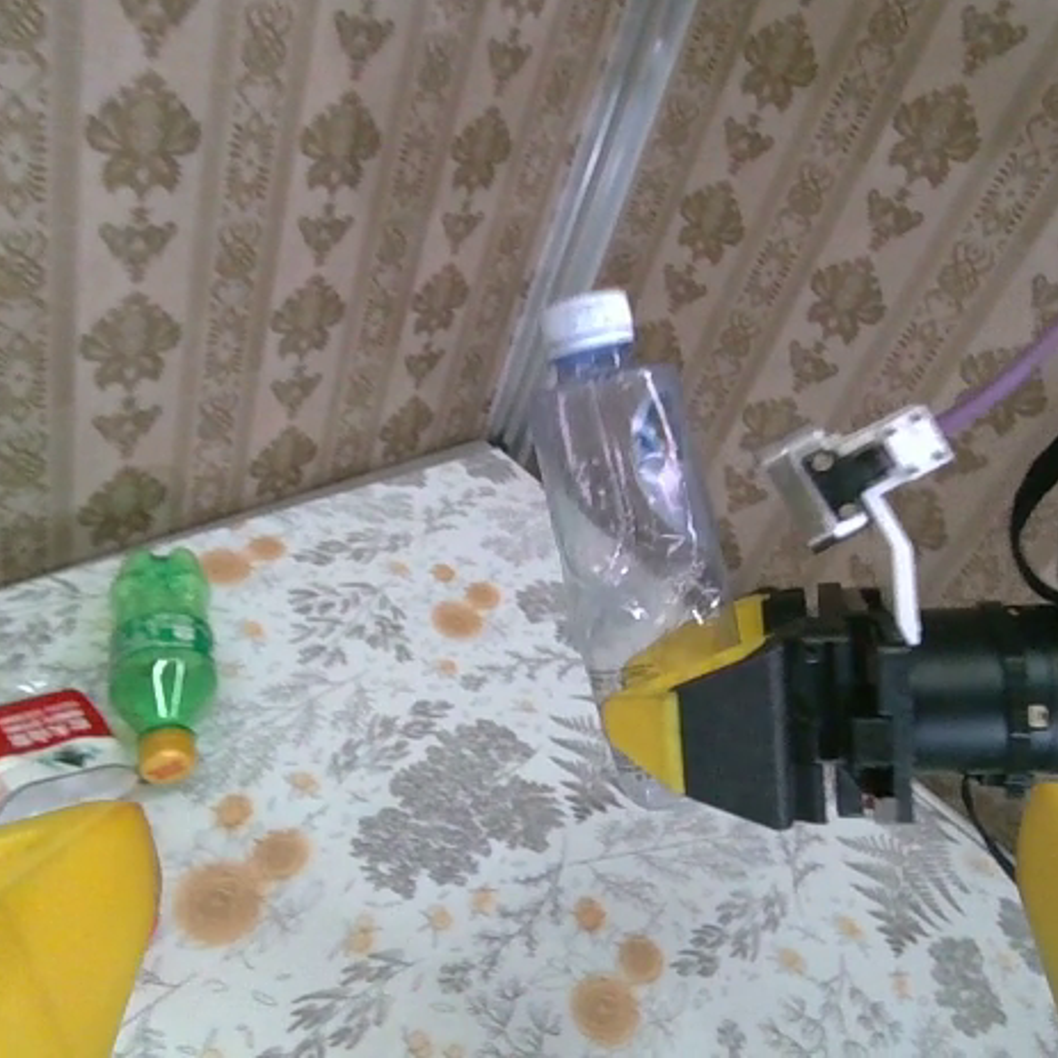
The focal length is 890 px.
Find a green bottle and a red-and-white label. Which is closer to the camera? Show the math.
Green bottle: at (161, 656), depth ≈ 51.7 cm
Red-and-white label: at (39, 755), depth ≈ 45.9 cm
Comparison: 45.9 < 51.7
Closer to the camera: red-and-white label
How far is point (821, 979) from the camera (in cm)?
55.5
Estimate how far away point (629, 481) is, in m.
0.304
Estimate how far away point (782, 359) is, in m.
0.775
